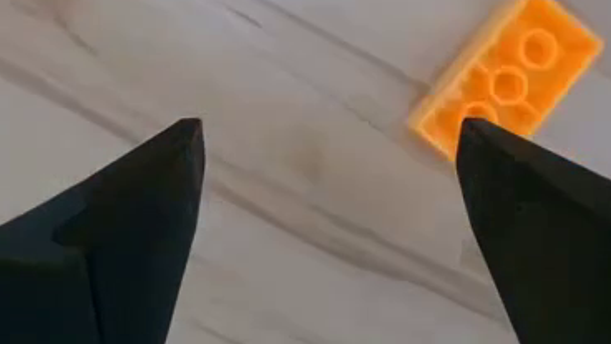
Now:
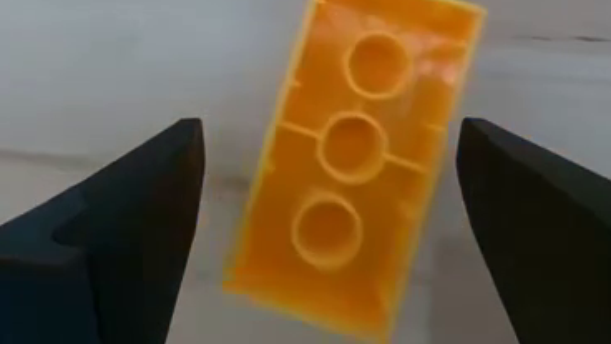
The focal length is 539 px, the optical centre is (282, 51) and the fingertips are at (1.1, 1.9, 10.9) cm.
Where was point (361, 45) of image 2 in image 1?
[531, 36]
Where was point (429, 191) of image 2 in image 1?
[535, 125]
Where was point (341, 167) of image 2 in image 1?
[497, 94]
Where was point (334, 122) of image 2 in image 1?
[503, 71]
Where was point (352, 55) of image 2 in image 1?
[525, 40]
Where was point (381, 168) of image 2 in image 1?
[517, 103]
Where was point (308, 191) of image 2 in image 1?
[477, 98]
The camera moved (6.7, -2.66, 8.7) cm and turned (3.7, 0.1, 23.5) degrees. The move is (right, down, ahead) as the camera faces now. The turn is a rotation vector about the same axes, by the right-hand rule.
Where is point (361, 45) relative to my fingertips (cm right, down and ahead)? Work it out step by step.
Match in image 1: (531, 36)
Lens distortion: small
Corrected for the turn = (531, 36) rotated by (-3.7, -0.1, -23.5) degrees = (509, -27)
Disparity in x = 509 - 361 = 148 px
Pixels from centre = 509 - 282 = 227 px
Depth = (focal length · move right - pixels from centre · move ahead) / disparity = (539 · 6.7 - 227 · 8.7) / 148 = (3611.3 - 1974.9) / 148 = 1636.4 / 148 = 11.1 cm
Right of the camera = (x - centre x) · depth / focal length = (361 - 282) · 11.1 / 539 = 1.6 cm
Down from the camera = (y - centre y) · depth / focal length = (45 - 51) · 11.1 / 539 = -0.1 cm
From the fingertips = (right, down, depth) - fingertips = (1.6, -0.1, 11.1) - (1.1, 1.9, 10.9) = (0.5, -2.0, 0.2) cm
Between the fingers? maybe
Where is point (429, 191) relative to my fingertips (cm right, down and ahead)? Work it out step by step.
Match in image 1: (535, 125)
Lens distortion: small
Corrected for the turn = (535, 125) rotated by (-3.7, -0.1, -23.5) degrees = (551, 52)
Disparity in y = 52 - 191 = -139 px
Pixels from centre = 52 - 51 = 1 px
Depth = (focal length · move down - pixels from centre · move ahead) / disparity = (539 · (-2.66) - 1 · 8.7) / (-139) = (-1433.74 - 8.7) / (-139) = -1442.44 / (-139) = 10.4 cm
Right of the camera = (x - centre x) · depth / focal length = (429 - 282) · 10.4 / 539 = 2.8 cm
Down from the camera = (y - centre y) · depth / focal length = (191 - 51) · 10.4 / 539 = 2.7 cm
From the fingertips = (right, down, depth) - fingertips = (2.8, 2.7, 10.4) - (1.1, 1.9, 10.9) = (1.7, 0.8, -0.5) cm
Between the fingers? yes
